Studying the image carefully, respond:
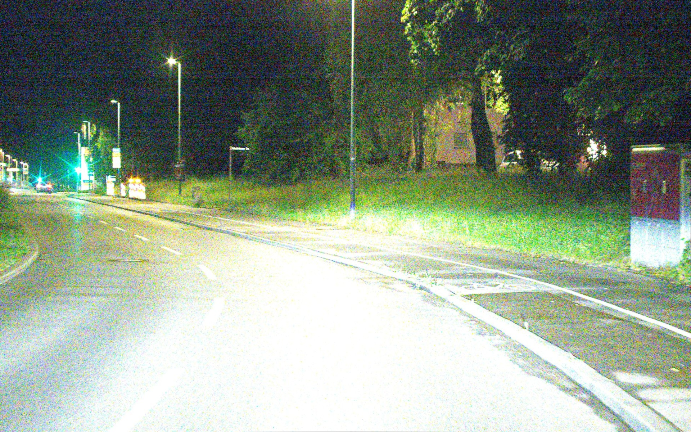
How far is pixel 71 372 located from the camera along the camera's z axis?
9235 millimetres

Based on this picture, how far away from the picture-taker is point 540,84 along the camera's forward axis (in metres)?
32.3

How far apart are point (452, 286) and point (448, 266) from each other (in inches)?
126

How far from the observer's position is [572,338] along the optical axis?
11.4 meters

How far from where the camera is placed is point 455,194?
34.2m

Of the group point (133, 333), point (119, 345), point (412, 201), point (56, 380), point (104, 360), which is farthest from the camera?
point (412, 201)

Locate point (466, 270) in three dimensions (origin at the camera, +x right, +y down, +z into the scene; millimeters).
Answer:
(1888, 896, 18866)

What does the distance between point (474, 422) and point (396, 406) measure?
2.19 ft

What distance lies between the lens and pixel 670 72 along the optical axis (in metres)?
17.8

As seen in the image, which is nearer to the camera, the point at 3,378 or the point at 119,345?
the point at 3,378

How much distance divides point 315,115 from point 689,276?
163 feet

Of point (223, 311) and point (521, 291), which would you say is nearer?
point (223, 311)

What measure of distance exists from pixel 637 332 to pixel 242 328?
3790 millimetres

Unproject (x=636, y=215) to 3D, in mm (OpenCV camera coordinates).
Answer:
(5266, 66, 22115)

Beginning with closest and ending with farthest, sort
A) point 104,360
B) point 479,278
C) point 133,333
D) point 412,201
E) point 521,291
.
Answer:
1. point 104,360
2. point 133,333
3. point 521,291
4. point 479,278
5. point 412,201

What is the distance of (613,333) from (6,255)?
36.2ft

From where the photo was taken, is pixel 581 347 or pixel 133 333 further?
pixel 133 333

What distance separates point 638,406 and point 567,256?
45.3 feet

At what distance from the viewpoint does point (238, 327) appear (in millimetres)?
12110

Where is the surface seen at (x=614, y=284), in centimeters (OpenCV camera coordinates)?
(363, 97, 1650)

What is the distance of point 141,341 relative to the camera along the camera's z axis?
430 inches

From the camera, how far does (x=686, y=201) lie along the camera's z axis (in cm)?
1865

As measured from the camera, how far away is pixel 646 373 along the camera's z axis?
9.18m
